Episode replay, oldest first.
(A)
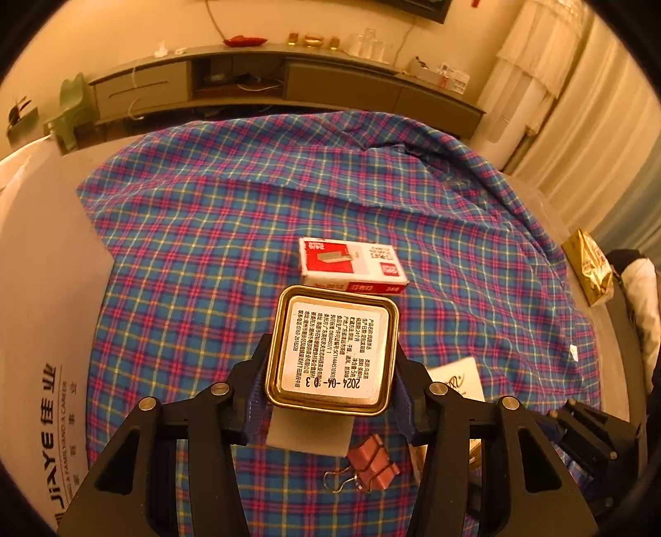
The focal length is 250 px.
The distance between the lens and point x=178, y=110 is 106.7 cm.
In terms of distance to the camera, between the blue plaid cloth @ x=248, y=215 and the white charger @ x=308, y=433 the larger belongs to the blue plaid cloth.
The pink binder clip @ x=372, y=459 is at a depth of 11.0 cm.
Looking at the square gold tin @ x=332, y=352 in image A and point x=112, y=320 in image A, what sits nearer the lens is the square gold tin @ x=332, y=352 in image A.
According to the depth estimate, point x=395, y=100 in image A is 106.6 cm from the camera.
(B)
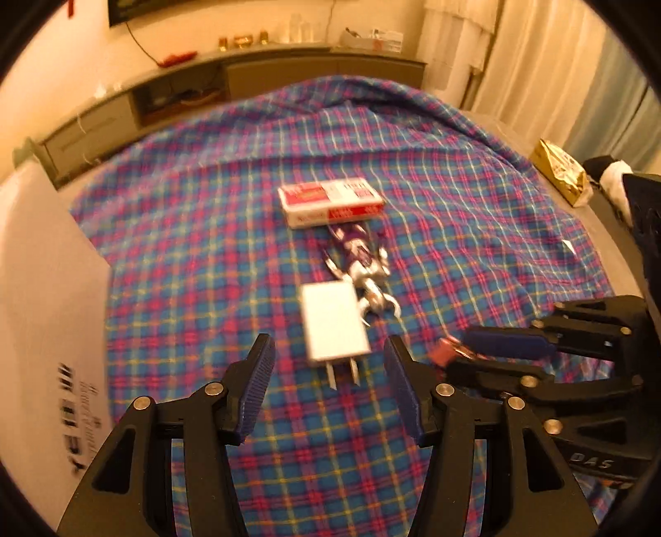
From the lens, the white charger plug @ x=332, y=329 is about 12.6 cm away.
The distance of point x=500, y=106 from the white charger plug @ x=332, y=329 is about 189.8 cm.
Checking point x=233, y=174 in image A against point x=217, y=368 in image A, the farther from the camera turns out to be point x=233, y=174 in image A.
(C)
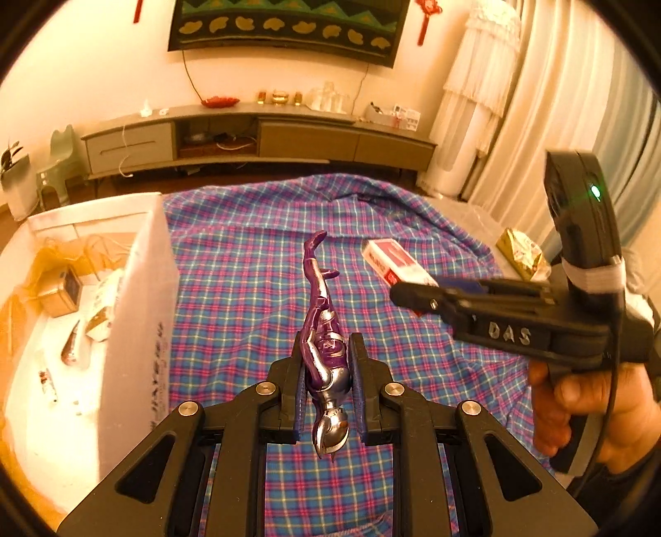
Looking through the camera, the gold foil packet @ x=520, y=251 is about 43.9 cm away.
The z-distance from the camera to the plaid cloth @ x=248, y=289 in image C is 29.1 cm.
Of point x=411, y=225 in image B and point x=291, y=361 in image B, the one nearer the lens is point x=291, y=361 in image B.
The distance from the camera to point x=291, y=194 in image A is 21.4 cm.
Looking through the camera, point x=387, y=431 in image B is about 11.8 cm away.
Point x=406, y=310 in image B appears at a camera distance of 15.6 cm.
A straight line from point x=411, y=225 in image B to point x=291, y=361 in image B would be 13.1 cm long.
